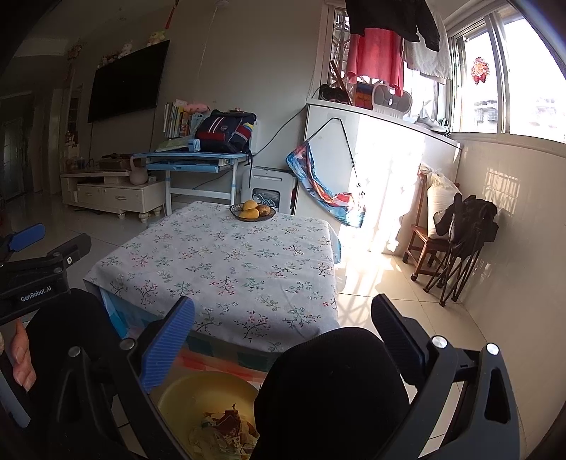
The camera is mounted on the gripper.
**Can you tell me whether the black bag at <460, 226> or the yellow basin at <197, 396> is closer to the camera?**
The yellow basin

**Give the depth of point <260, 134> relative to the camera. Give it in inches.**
60.6 inches

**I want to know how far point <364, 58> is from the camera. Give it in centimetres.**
99.0 centimetres

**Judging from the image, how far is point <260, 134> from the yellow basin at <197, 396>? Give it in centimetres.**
164.1 centimetres

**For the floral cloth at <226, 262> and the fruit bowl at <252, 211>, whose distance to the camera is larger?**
The fruit bowl

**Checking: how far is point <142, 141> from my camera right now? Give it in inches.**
63.8 inches

